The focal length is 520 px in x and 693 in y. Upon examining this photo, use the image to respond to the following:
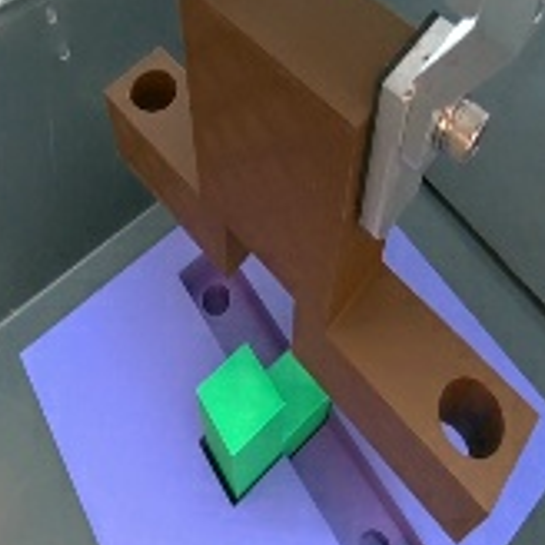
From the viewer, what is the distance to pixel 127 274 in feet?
1.08

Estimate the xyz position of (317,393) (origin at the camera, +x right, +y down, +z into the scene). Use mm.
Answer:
(25, 50, 290)

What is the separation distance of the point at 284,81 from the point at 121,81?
4.57 inches

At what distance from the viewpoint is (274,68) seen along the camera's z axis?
11.6cm

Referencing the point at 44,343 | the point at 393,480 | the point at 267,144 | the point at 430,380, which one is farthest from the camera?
the point at 44,343

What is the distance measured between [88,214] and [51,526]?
0.527 ft

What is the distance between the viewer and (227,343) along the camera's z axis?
0.33 m

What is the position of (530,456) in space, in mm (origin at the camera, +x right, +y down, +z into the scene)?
(141, 75, 290)

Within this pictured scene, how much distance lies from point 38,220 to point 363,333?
0.28 m

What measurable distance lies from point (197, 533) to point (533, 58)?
332mm

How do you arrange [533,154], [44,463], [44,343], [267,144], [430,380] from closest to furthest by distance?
[267,144]
[430,380]
[44,343]
[44,463]
[533,154]

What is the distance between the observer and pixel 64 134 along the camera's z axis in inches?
13.63

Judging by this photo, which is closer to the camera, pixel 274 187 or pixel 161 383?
pixel 274 187

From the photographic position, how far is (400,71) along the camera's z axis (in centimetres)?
10.2

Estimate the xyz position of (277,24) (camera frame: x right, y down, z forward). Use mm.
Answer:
(1, -44, 120)

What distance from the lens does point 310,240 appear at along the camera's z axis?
0.468 feet

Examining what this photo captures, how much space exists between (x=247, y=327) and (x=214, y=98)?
207mm

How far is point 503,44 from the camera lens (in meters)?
0.09

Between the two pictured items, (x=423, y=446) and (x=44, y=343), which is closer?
(x=423, y=446)

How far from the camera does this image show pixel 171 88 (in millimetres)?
216

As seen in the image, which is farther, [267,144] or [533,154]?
[533,154]

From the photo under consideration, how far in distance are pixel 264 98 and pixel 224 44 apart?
15 millimetres

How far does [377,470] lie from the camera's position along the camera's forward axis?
0.29 m
